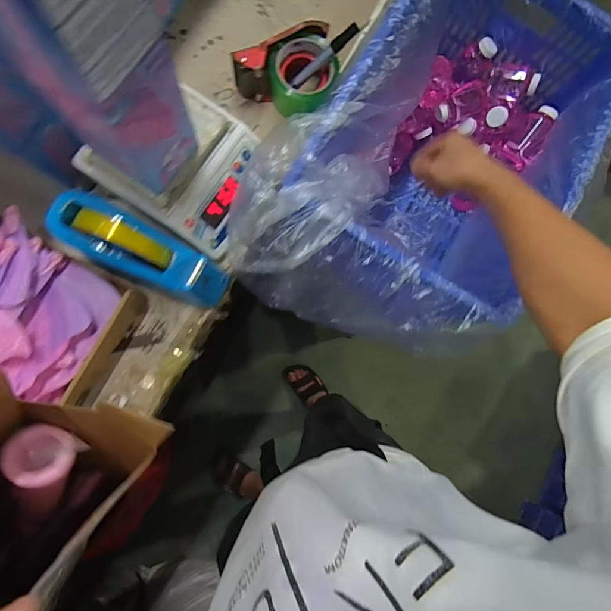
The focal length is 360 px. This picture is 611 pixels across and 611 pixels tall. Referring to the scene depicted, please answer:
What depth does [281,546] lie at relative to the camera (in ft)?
0.94

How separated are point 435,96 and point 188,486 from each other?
118.5 cm

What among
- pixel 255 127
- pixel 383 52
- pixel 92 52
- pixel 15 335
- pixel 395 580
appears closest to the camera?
pixel 395 580

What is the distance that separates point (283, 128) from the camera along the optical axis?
44.4 cm

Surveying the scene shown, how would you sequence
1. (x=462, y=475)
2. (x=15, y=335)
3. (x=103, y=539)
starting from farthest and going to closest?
(x=462, y=475), (x=103, y=539), (x=15, y=335)

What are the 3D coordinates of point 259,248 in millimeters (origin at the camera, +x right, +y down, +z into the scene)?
(-56, -70, 446)

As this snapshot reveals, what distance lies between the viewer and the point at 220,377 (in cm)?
115.7

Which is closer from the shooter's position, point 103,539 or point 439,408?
point 103,539

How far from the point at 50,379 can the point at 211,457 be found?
794 mm

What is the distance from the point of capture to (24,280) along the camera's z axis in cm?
43.4

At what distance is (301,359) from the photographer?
4.135 ft

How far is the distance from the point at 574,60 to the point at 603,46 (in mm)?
42

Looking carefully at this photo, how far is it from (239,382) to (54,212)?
84.8 centimetres

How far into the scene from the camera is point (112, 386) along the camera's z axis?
1.641ft

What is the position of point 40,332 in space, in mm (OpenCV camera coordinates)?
(-326, 33, 447)

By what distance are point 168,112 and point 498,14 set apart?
578mm

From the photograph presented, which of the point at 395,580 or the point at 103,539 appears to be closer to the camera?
the point at 395,580

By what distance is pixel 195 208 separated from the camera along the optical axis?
484 mm

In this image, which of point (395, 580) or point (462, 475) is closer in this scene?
point (395, 580)

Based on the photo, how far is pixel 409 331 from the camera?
48.5cm

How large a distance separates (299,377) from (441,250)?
2.100 feet

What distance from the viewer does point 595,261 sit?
28.6 cm

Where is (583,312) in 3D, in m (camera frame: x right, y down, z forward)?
(0.219, 0.006, 0.285)
